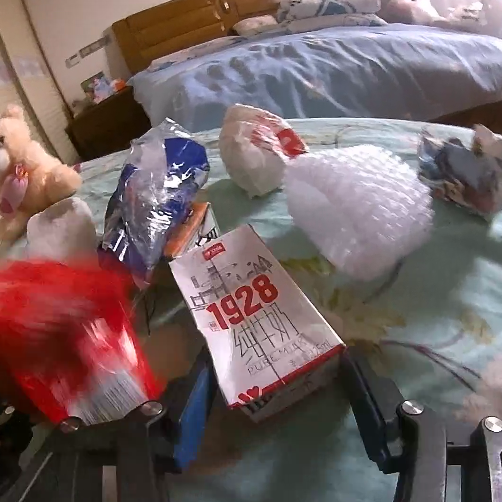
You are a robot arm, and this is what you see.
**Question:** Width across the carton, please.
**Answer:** 4 centimeters.

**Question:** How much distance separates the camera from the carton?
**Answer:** 11 centimeters.

